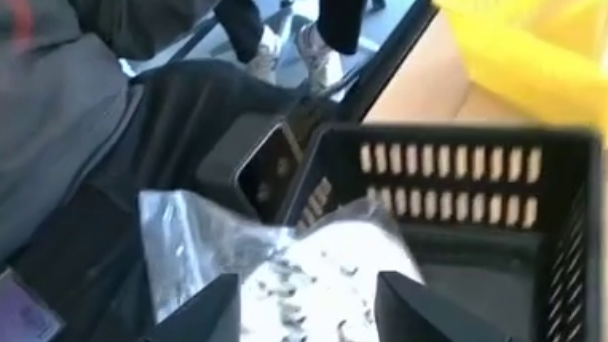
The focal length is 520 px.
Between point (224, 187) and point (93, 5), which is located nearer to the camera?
point (224, 187)

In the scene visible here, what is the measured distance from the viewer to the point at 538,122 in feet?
0.893

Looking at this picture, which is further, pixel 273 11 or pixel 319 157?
pixel 273 11

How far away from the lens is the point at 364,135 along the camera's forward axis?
0.231 metres

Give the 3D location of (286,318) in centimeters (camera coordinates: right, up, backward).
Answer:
(-0.6, -4.6, -16.1)

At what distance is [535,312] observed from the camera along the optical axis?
20.7 centimetres

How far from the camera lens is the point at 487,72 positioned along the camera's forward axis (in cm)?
28.6

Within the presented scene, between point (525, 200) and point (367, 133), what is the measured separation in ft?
0.230

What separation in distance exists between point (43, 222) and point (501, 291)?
1.475ft

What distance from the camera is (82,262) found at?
485mm

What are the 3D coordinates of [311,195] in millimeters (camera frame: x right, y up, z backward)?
(3, -11, -226)

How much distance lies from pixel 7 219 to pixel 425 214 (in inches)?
15.68

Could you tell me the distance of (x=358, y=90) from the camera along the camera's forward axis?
32.9 cm

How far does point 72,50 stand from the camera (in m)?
0.527

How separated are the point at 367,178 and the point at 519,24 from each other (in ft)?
0.476

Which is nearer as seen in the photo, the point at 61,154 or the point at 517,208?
the point at 517,208

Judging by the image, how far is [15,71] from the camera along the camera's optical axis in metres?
0.464
